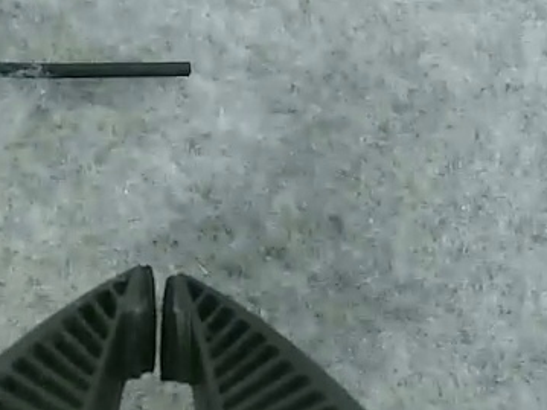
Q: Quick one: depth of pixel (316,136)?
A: Roughly 20.6 centimetres.
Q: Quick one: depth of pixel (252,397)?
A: Roughly 9.9 centimetres.
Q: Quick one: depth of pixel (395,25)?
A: Roughly 22.2 centimetres.
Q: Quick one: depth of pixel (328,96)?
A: Roughly 21.0 centimetres.
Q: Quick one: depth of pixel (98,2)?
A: Roughly 19.3 centimetres.
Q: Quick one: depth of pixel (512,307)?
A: Roughly 21.5 centimetres.
